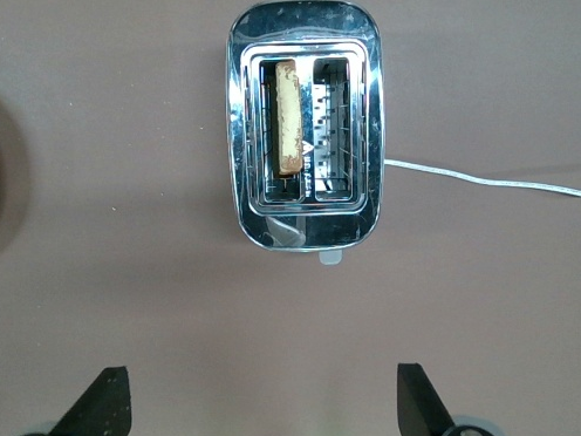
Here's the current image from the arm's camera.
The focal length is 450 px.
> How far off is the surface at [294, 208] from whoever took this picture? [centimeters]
46.3 cm
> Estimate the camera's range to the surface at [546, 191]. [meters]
0.631 m
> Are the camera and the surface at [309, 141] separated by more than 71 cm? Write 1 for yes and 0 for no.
0
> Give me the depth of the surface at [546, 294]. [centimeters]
66.5 cm
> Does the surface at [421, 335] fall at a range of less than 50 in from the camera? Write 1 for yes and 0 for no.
1
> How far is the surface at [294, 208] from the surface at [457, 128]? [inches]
11.5 in
